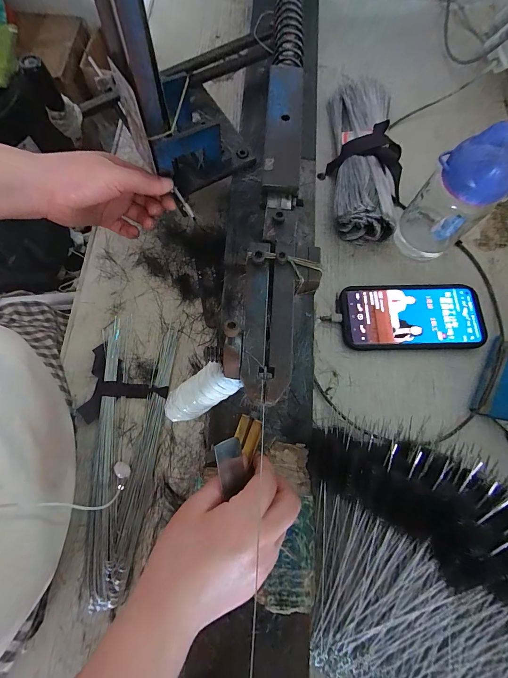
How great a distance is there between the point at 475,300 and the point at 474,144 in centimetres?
17.2

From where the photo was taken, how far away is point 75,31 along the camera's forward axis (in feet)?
3.477

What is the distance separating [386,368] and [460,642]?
0.782 ft

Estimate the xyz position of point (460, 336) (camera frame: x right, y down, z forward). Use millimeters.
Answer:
(240, -2, 354)

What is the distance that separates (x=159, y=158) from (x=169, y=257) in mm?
120

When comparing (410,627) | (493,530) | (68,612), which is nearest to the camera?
(493,530)

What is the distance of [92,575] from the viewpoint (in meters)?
0.294

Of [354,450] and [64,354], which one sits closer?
[354,450]

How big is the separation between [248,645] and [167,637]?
9.4cm

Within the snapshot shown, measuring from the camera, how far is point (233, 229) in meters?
0.343

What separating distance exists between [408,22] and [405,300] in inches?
19.47

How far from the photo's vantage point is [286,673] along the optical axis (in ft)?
0.855

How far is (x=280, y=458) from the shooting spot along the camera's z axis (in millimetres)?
285

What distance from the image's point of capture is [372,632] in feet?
0.845

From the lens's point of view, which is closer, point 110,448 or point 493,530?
point 493,530

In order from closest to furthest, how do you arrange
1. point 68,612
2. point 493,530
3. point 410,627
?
point 493,530 → point 410,627 → point 68,612

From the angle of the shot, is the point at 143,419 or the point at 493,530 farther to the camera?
the point at 143,419

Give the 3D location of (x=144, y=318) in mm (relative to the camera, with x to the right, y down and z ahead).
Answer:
(-133, -24, 370)

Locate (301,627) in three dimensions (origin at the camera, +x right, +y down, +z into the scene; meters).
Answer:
(0.043, 0.262, 0.278)

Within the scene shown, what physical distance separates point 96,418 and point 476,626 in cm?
38.3

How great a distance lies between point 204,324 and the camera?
369mm

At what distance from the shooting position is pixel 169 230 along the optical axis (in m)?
0.405

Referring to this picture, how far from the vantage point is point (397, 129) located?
459 millimetres
